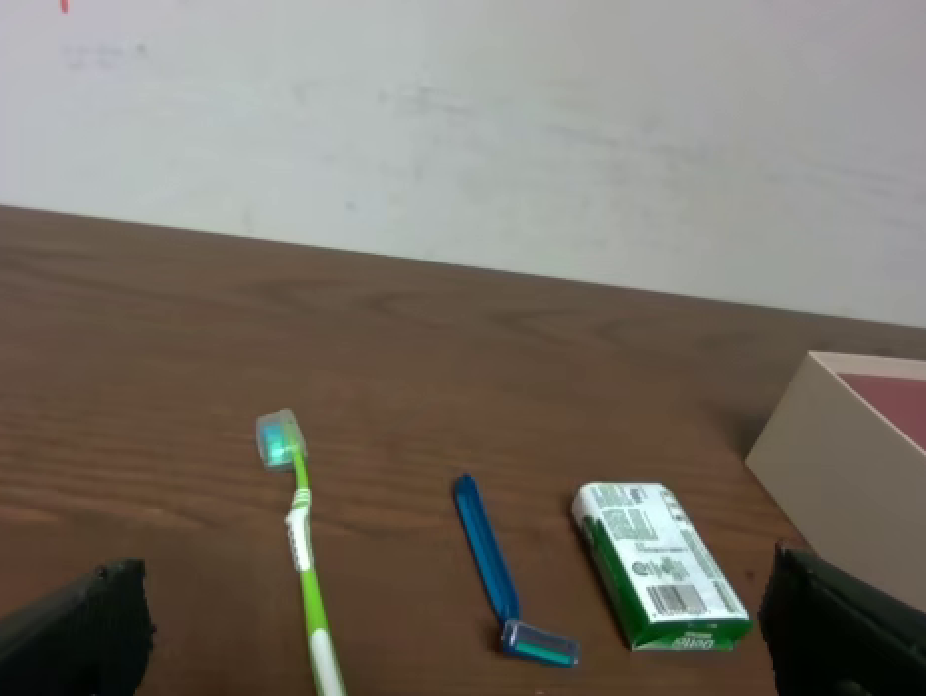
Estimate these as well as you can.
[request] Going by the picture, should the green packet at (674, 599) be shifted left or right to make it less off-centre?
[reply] Left
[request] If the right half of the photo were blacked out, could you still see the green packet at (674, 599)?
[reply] No
